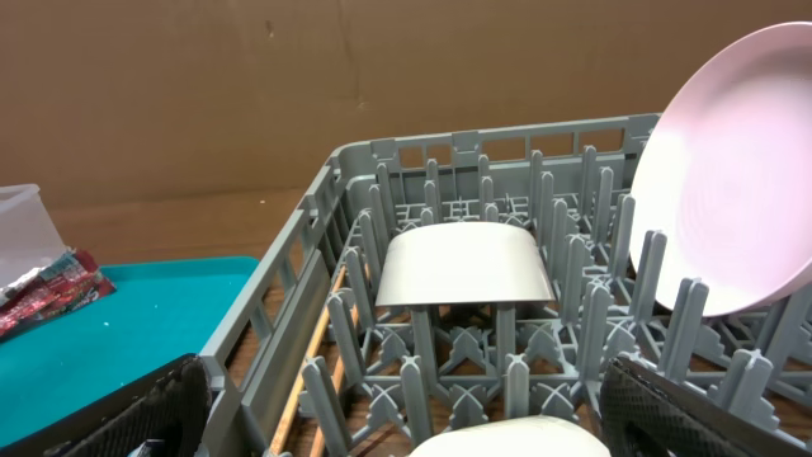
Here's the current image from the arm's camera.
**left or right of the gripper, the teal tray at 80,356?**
left

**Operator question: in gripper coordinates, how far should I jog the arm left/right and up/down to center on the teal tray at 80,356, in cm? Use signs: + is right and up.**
(-29.9, -19.4)

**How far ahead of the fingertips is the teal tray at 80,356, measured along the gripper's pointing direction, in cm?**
21.9

